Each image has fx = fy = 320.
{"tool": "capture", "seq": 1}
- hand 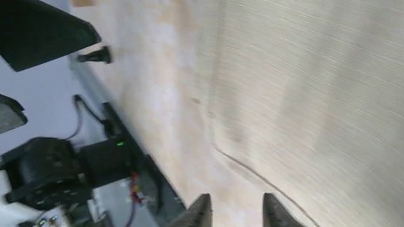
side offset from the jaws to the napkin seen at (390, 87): Right by 2.5 inches.
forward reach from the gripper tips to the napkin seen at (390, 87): 1.0 inches.
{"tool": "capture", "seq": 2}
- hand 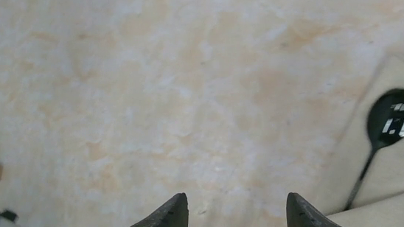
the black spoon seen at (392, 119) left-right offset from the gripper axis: Right by 5.3 inches.
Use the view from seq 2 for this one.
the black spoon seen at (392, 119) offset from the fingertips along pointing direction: 4.9 inches.
